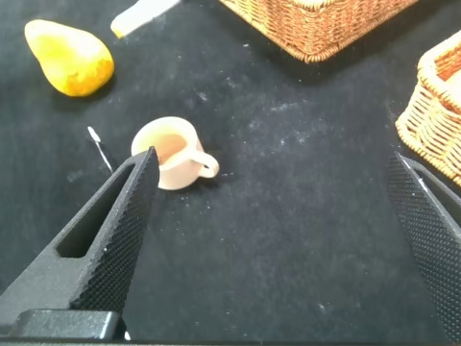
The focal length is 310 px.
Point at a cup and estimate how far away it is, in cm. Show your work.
Position in the image: (169, 153)
Edge pixels: (150, 122), (192, 183)
Span in the image = √((192 - 150)² + (183 - 122)²) = 74 px
Real span ≈ 6.5 cm
Depth = focal length · real span / span in the image = 310 · 6.5 / 74 = 27.2 cm
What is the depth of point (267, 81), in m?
0.334
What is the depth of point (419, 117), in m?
0.247
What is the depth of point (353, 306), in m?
0.210
